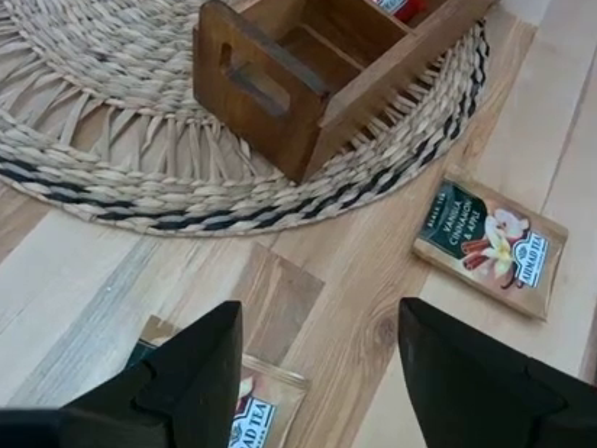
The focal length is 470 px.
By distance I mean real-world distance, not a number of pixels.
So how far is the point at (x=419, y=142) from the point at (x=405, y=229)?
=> About 5.6 centimeters
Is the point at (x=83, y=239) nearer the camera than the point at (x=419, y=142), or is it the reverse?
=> The point at (x=83, y=239)
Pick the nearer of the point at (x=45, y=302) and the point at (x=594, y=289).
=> The point at (x=45, y=302)
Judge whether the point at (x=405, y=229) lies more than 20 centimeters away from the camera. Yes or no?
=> Yes
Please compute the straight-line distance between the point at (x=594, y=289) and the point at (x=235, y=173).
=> About 20.3 centimeters
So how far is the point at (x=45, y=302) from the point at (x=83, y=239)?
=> About 3.2 centimeters
